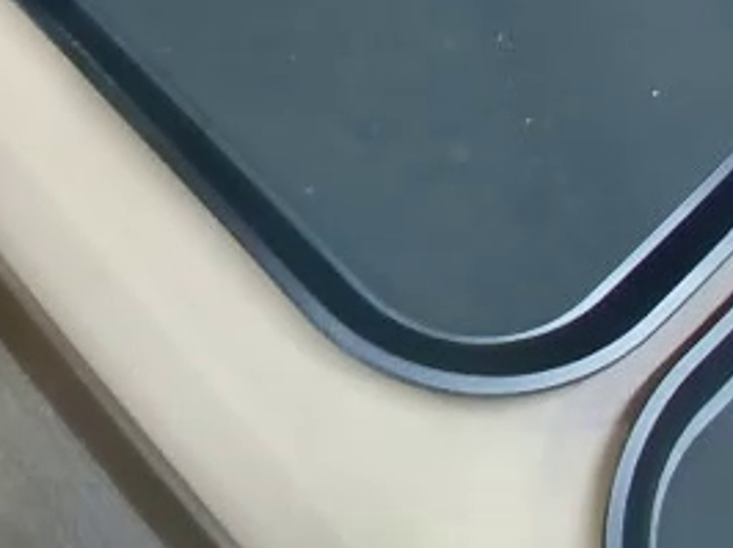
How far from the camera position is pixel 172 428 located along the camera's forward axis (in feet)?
0.796

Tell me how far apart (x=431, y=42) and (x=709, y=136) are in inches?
3.06

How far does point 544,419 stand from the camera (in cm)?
24.1

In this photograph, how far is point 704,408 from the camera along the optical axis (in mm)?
240

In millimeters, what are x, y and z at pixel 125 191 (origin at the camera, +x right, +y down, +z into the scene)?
(-62, -22, 255)

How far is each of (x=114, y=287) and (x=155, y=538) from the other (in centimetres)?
6.5

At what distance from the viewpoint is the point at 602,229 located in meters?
0.250

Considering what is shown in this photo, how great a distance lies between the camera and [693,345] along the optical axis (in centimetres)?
24.4

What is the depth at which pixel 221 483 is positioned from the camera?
9.45 inches

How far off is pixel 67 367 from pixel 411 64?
0.118 metres

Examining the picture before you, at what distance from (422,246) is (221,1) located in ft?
0.284

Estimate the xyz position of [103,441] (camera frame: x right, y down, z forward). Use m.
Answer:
(-0.065, 0.042, 0.239)

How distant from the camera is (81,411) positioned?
0.240 meters

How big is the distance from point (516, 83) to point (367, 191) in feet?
0.161

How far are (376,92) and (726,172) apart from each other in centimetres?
9.4

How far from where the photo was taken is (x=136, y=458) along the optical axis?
0.235m

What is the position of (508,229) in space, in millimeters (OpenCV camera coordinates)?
(36, -11, 250)

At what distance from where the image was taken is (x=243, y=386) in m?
0.244
